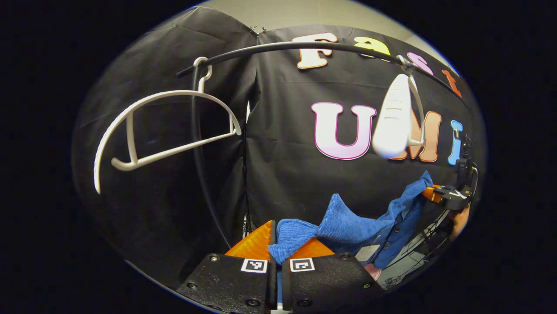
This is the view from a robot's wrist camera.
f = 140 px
The camera sees pixel column 229, row 208 at a depth of 70.1 cm.
The distance between the lens and pixel column 181, row 122 is 30.4 cm.
distance from pixel column 296, row 86 to pixel column 223, row 82 is roughly 35.8 cm
The distance between the camera and pixel column 246, row 129 comes out to 67.8 cm.
Going straight from pixel column 181, row 122 to pixel column 246, row 129 covers 39.3 cm.
Of pixel column 313, row 88 and pixel column 223, row 82, the more remote from the camera is pixel column 313, row 88.
Looking through the camera, pixel column 296, row 86 is about 61.2 cm away.
